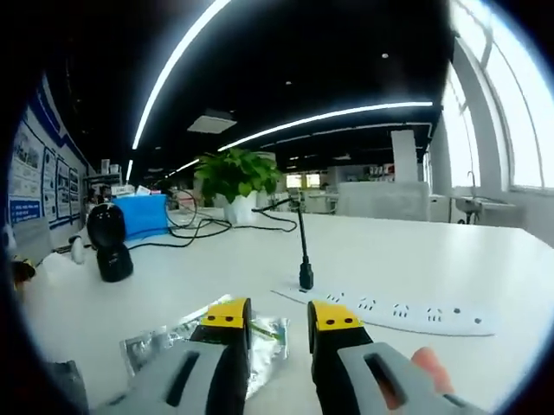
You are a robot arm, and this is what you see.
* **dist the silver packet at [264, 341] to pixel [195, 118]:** 438.6 centimeters.
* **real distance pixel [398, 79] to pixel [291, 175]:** 391.8 centimeters.
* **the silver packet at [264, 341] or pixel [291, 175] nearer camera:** The silver packet at [264, 341].
